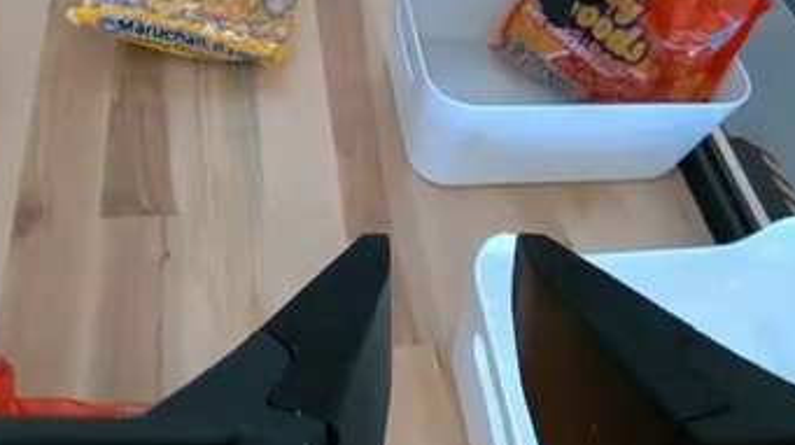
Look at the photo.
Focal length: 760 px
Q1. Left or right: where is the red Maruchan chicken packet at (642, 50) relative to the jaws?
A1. Right.

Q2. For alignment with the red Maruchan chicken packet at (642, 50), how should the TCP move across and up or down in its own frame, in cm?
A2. 14.3 cm right, 5.4 cm down.

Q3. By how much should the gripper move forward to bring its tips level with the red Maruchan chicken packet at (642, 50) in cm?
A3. 35.1 cm.

